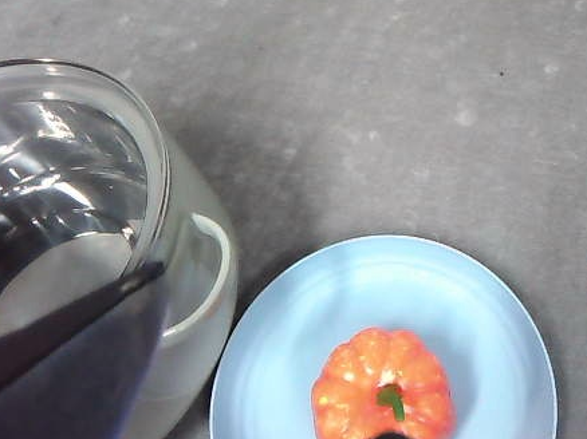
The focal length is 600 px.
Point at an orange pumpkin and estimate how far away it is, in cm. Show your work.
Location: (381, 383)
Endpoints: (312, 406), (447, 382)
Span in pixels = sqrt((447 - 312)^2 + (406 - 382)^2) = 137 px
Real span: about 7.2 cm
Depth = focal length * real span / span in pixels = 600 * 7.2 / 137 = 31.5 cm
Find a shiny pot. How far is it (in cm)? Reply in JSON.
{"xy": [69, 189], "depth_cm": 43.3}
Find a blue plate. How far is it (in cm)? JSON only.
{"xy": [422, 287], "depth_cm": 40.2}
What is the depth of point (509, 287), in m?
0.40
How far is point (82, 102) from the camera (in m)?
0.38
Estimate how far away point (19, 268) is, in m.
0.44
